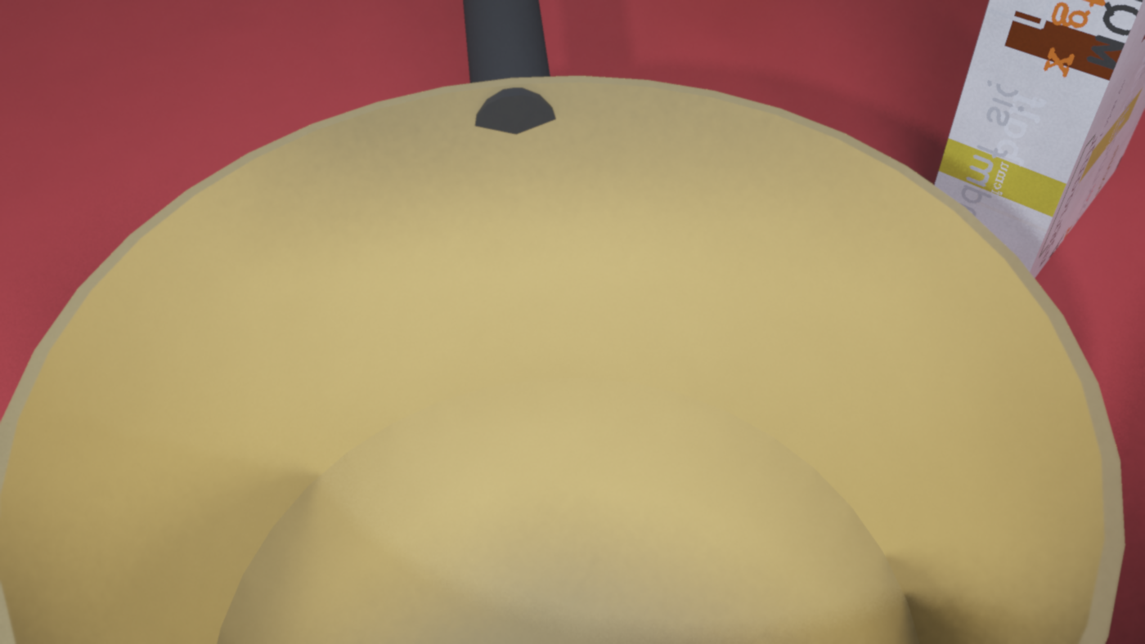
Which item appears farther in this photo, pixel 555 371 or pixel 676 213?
pixel 555 371

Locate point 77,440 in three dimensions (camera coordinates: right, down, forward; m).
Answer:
(-0.100, 0.024, 0.203)

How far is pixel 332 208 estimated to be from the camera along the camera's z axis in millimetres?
260

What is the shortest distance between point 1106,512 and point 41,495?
18.7cm

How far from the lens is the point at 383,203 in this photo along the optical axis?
26.8 cm

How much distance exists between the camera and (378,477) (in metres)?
0.307

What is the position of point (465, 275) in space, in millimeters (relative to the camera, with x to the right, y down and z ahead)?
(-31, -14, 296)

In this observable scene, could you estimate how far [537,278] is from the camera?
302 millimetres

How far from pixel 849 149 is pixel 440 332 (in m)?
0.135

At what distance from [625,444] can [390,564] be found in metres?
0.080

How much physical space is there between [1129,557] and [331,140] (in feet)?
0.815

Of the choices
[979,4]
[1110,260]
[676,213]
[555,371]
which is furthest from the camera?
[979,4]

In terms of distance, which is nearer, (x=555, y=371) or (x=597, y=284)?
(x=597, y=284)

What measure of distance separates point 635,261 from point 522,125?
0.182 feet

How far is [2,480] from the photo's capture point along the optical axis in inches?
6.79

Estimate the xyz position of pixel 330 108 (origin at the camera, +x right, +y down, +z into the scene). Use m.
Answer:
(-0.109, -0.097, 0.455)

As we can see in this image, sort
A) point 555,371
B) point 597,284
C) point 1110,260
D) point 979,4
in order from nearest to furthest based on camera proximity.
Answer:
point 597,284, point 555,371, point 1110,260, point 979,4

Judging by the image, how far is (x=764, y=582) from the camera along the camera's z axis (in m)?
0.279

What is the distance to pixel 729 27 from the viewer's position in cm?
49.7

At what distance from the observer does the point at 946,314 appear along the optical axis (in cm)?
22.9

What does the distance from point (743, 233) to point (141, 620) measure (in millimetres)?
176

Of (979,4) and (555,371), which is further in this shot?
(979,4)

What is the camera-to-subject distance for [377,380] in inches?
12.05
